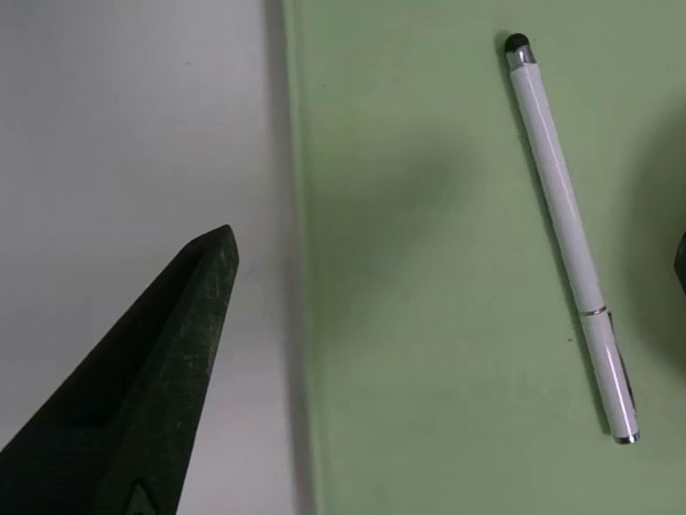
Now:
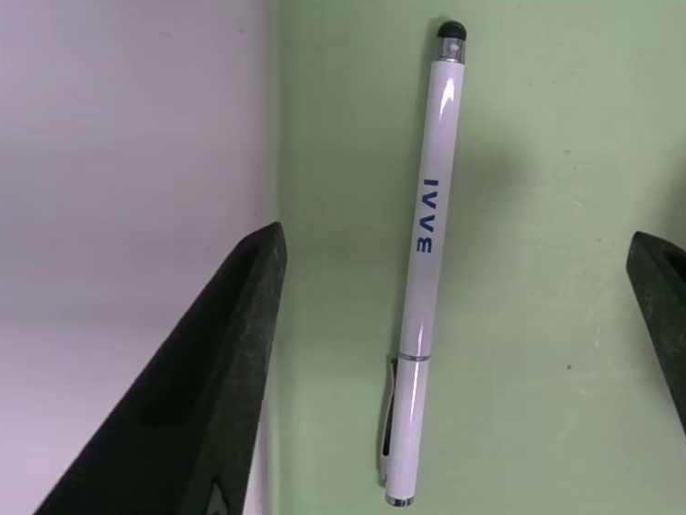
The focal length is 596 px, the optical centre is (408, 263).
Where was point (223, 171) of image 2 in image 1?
[248, 192]
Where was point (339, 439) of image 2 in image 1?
[374, 429]
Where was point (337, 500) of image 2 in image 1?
[377, 490]
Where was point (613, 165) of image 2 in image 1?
[587, 157]
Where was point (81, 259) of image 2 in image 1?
[117, 286]
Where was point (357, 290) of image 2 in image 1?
[378, 287]
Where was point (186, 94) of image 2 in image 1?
[209, 125]
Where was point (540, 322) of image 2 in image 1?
[541, 299]
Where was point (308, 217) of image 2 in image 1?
[329, 226]
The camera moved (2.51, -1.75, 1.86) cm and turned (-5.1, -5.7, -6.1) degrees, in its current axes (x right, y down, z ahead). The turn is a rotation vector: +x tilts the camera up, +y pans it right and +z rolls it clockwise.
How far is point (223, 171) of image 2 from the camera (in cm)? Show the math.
Same point in image 1: (248, 192)
Lens distortion: small
With the camera's turn undone = (248, 192) rotated by (5.1, 5.7, 6.1) degrees = (319, 126)
Disparity in x = 319 - 223 = 96 px
Pixels from centre = 319 - 408 = -89 px
Depth = (focal length × move right - pixels from centre × move ahead) / disparity = (596 × 2.51 - (-89) × 1.86) / 96 = (1495.96 - (-165.54)) / 96 = 1661.5 / 96 = 17.3 cm
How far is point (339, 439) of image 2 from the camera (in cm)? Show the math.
Same point in image 1: (374, 429)
Lens distortion: small
With the camera's turn undone = (374, 429) rotated by (5.1, 5.7, 6.1) degrees = (419, 372)
Disparity in x = 419 - 339 = 80 px
Pixels from centre = 419 - 408 = 11 px
Depth = (focal length × move right - pixels from centre × move ahead) / disparity = (596 × 2.51 - 11 × 1.86) / 80 = (1495.96 - 20.46) / 80 = 1475.5 / 80 = 18.4 cm
